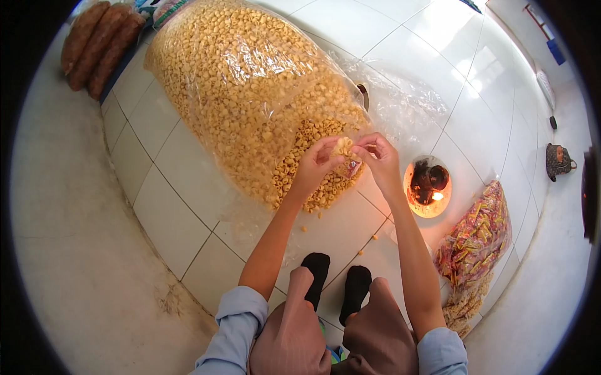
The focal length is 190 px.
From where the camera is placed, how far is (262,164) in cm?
47.6

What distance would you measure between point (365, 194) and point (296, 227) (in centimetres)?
22.3

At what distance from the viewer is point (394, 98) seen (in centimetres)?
48.4

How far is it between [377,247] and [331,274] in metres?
0.164

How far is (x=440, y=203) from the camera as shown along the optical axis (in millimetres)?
511

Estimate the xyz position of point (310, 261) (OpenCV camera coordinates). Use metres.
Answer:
(0.020, 0.196, 0.541)

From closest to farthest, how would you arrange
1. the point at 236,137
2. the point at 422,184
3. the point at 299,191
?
the point at 299,191
the point at 236,137
the point at 422,184

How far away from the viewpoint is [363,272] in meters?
0.538

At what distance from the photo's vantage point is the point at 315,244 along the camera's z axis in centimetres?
56.2

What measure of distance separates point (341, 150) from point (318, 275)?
0.377 m

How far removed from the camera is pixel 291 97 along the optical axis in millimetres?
436

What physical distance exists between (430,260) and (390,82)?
595 mm

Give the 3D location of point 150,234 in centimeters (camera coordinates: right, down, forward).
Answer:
(-66.7, 17.2, 63.1)

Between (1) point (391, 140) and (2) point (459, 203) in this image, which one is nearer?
(1) point (391, 140)

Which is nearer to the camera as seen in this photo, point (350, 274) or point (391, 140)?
point (391, 140)

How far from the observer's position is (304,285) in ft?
1.012

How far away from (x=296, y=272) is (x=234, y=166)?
11.90 inches

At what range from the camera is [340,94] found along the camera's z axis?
45.5 cm

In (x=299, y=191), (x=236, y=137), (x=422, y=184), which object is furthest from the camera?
(x=422, y=184)

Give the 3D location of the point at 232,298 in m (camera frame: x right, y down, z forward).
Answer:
(-0.110, 0.162, 0.254)

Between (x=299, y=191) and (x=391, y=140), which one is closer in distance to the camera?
(x=299, y=191)

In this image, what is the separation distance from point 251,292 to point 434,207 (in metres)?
0.572

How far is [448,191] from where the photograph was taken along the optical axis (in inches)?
19.94
